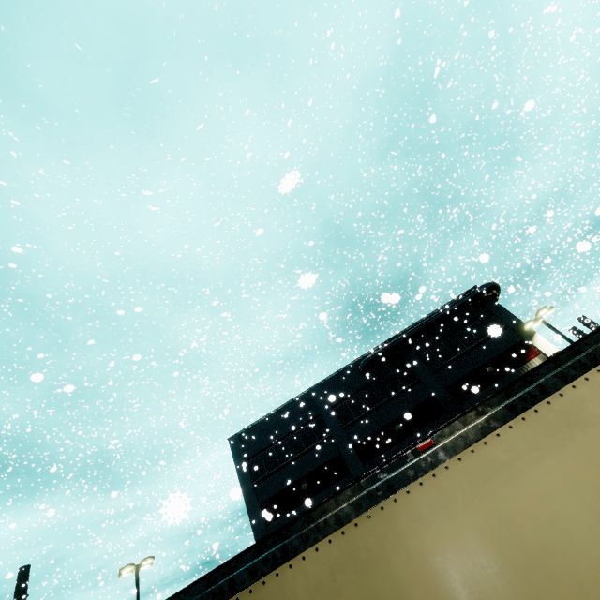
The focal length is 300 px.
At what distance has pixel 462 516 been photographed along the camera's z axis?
2.17 m

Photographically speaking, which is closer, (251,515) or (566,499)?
(566,499)

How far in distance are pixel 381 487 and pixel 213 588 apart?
1568 mm

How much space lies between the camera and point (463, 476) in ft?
7.54

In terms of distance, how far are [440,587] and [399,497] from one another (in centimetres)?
53

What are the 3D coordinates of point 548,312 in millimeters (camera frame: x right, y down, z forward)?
(18227, 927, 21969)

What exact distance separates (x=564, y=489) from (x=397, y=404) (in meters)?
22.4

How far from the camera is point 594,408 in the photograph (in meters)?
2.27

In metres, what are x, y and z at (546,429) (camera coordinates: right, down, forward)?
(1.88, 0.99, 2.30)

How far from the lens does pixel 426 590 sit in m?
2.02

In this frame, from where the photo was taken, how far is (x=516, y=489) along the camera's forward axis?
2.16 meters

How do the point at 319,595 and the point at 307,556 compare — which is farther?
the point at 307,556

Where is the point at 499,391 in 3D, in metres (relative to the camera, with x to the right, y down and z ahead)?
(1.68, 0.77, 2.54)

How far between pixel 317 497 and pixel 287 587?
22.1m

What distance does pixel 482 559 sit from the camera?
202 cm

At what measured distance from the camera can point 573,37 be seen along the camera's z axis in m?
11.3

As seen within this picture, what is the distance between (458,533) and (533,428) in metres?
0.97

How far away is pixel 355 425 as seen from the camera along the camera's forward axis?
22.9m

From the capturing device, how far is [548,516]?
2031 millimetres

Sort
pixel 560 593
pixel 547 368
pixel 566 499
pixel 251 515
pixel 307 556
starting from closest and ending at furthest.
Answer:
pixel 560 593
pixel 566 499
pixel 307 556
pixel 547 368
pixel 251 515

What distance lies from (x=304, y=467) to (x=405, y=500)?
2283cm

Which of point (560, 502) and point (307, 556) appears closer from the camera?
point (560, 502)

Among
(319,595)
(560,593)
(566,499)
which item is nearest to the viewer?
(560,593)
